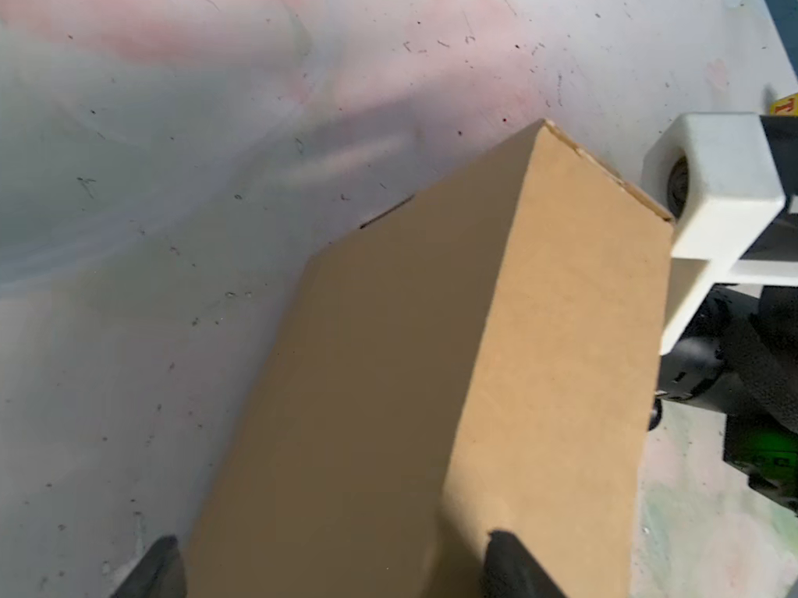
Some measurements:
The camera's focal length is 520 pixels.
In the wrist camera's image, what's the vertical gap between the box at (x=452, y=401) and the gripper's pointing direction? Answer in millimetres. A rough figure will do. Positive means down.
-10
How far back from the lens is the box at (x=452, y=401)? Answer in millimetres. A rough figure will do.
113
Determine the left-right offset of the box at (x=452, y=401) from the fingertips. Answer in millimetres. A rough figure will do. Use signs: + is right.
+27
